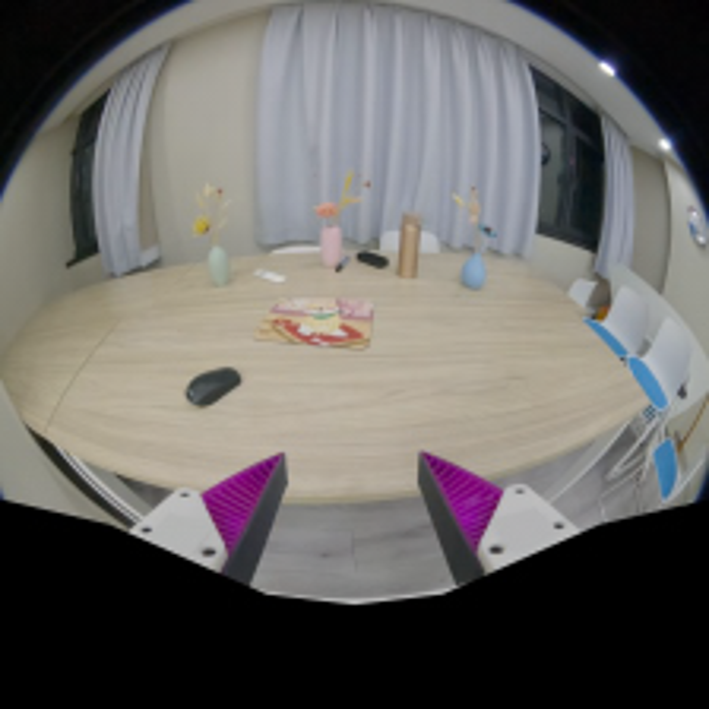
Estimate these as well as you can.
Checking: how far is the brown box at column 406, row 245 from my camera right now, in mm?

812

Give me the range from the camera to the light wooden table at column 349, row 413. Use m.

0.427

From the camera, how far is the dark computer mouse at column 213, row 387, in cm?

41.9

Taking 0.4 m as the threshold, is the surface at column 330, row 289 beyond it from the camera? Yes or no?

yes

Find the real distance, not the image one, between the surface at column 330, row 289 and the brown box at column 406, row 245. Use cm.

27.9

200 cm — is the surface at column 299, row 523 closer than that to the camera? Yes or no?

yes

